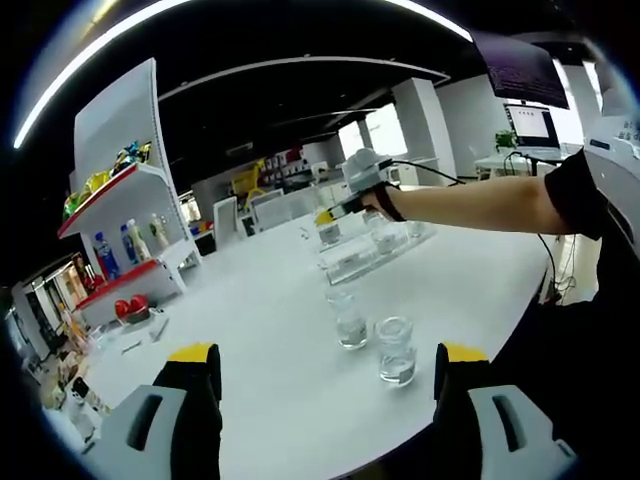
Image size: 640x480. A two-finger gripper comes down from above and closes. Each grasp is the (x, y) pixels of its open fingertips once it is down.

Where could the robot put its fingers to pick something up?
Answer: [[330, 320], [363, 305]]

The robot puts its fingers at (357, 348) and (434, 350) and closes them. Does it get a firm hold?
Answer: Yes

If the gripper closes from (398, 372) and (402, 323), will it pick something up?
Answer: Yes

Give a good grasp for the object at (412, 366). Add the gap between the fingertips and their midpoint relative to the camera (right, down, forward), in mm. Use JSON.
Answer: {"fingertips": [[370, 352], [423, 343]], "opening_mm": 56, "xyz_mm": [71, 106, 189]}

